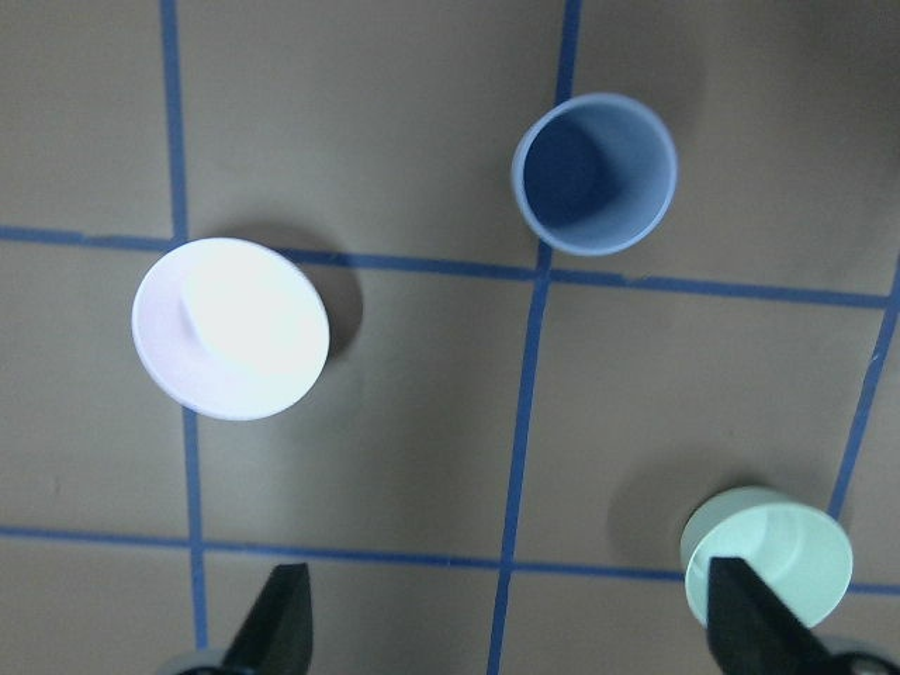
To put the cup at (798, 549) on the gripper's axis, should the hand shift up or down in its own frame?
down
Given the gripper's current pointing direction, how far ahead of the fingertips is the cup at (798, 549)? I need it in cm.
33.3
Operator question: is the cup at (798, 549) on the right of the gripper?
yes
